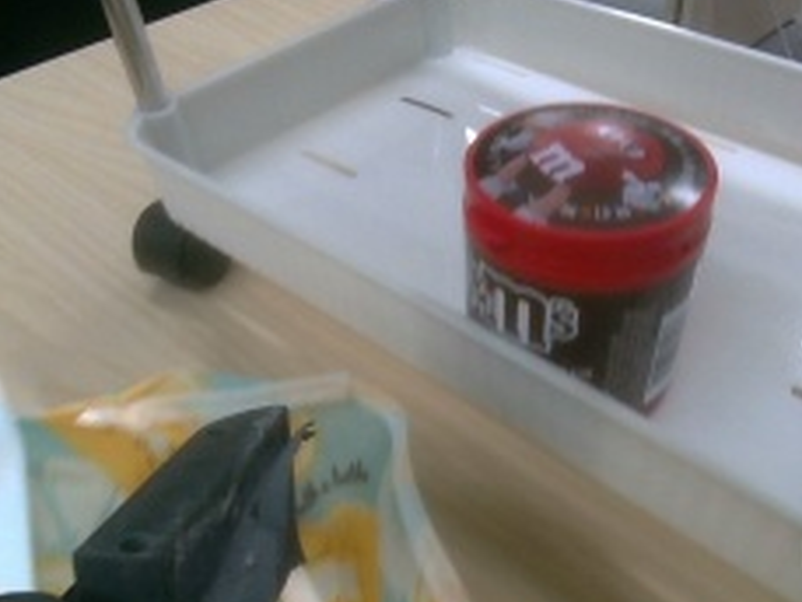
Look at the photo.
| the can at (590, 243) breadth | 0.060 m |
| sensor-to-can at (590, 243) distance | 0.181 m |
